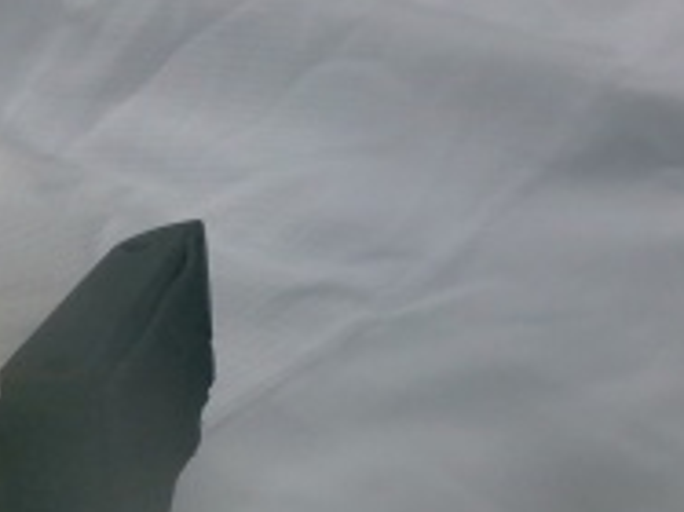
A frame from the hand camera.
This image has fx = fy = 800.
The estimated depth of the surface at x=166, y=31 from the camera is 21.9 cm.
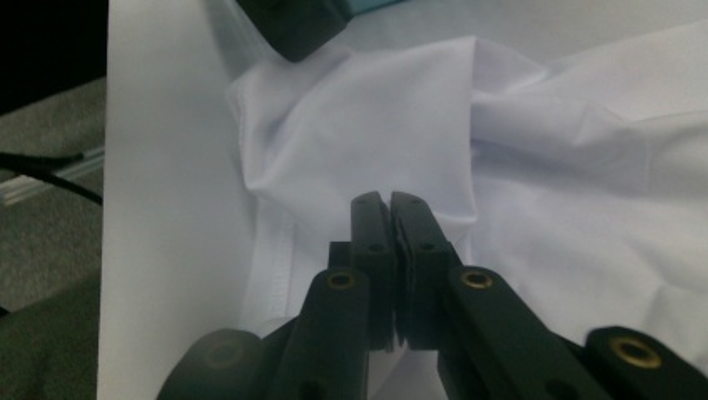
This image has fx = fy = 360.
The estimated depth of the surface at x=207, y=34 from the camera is 23.4 cm.
